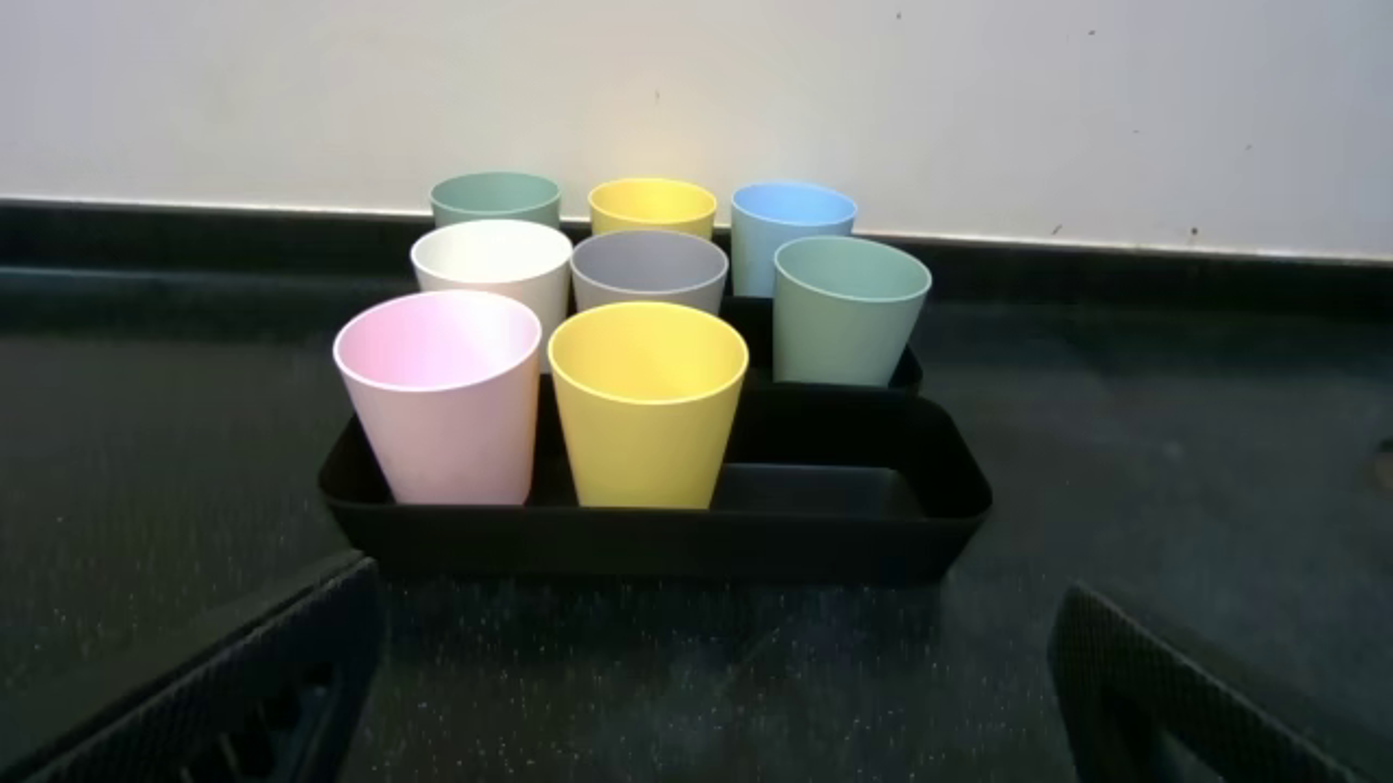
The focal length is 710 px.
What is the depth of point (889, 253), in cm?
35.6
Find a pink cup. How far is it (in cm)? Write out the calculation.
Position in the image: (442, 401)
Edges: (351, 398), (536, 398)
Apparent size = 536 − 351 = 185 px
Real size ≈ 6.6 cm
Distance = focal length × real size ÷ apparent size = 710 × 6.6 ÷ 185 = 25.3 cm
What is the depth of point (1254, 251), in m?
0.499
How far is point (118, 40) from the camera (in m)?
0.423
